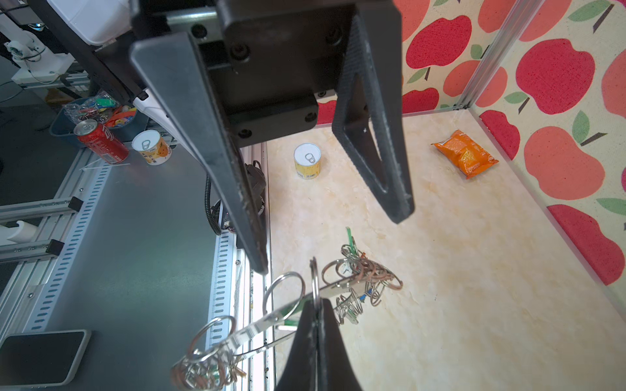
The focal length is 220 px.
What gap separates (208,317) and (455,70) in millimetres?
942

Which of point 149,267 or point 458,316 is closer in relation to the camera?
point 458,316

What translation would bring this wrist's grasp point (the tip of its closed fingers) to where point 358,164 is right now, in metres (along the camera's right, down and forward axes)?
(0.024, -0.062, 0.026)

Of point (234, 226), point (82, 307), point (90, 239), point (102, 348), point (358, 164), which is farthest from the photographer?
point (90, 239)

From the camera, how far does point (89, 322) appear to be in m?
0.454

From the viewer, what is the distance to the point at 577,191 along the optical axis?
526 millimetres

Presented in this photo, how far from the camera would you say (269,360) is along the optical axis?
41.9cm

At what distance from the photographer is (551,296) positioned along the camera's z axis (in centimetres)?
46.7

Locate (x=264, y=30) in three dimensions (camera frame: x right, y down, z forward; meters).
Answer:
(-0.020, -0.057, 0.085)

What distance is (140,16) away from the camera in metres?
0.079

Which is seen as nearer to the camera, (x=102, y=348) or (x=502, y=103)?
(x=102, y=348)

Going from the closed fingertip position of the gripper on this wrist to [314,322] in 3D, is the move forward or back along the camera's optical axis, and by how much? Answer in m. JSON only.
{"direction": "back", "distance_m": 0.017}

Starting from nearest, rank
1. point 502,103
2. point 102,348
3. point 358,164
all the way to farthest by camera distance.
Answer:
point 358,164, point 102,348, point 502,103

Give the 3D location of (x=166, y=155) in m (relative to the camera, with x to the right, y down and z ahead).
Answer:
(-0.451, -0.086, 0.660)

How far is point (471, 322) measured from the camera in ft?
1.461

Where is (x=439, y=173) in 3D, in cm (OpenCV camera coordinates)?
(35.2, -3.3, 62.9)

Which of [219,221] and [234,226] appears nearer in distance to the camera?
[234,226]

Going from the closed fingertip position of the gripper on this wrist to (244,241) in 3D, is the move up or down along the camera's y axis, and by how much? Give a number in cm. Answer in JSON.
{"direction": "up", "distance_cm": 3.3}

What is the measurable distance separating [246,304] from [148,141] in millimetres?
508

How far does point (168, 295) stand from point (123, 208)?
276 mm

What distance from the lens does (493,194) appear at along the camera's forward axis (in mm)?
594

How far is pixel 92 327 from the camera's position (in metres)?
0.449

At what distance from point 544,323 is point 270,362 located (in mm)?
551

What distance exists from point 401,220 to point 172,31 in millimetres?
115

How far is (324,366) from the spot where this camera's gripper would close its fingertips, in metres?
0.033

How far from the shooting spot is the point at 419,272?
49.5 centimetres

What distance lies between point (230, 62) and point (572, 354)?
706 mm
